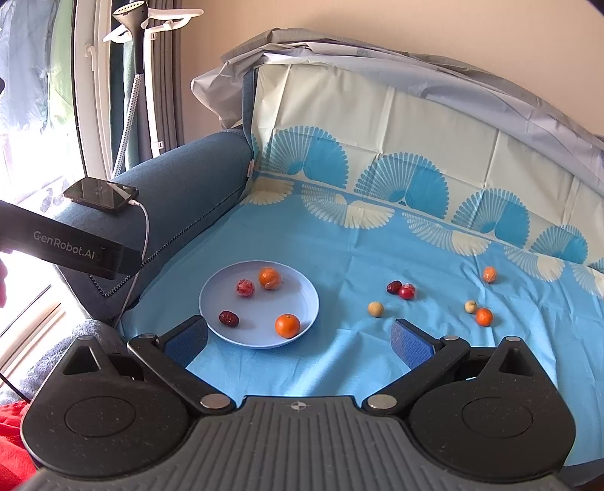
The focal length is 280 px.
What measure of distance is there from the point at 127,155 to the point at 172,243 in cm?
59.2

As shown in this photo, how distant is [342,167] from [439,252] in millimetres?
358

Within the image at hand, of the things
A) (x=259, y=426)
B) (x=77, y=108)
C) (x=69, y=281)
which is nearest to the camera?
(x=259, y=426)

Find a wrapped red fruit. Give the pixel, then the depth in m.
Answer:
(245, 288), 0.479 m

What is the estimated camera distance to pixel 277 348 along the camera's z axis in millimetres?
415

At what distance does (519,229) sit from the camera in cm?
67.5

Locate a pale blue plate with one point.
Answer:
[302,302]

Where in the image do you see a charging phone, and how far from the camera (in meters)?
(101,193), 0.422 meters

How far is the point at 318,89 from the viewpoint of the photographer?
0.710 m

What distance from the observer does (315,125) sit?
0.752m

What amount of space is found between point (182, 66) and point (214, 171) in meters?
0.724

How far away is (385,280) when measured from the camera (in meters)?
0.563

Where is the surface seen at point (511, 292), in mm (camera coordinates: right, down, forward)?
(507, 96, 533)

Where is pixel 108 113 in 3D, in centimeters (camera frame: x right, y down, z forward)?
(-78.3, -56.9, 85.9)

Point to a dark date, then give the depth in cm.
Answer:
(228,318), 42.8 cm

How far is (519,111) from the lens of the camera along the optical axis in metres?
0.543

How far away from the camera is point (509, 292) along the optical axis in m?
0.535

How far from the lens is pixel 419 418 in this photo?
0.049 metres

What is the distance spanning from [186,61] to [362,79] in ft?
2.568

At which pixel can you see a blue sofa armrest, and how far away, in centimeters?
(181, 185), 56.5 centimeters

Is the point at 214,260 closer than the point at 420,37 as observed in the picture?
Yes

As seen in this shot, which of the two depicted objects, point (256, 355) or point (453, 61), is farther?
point (453, 61)
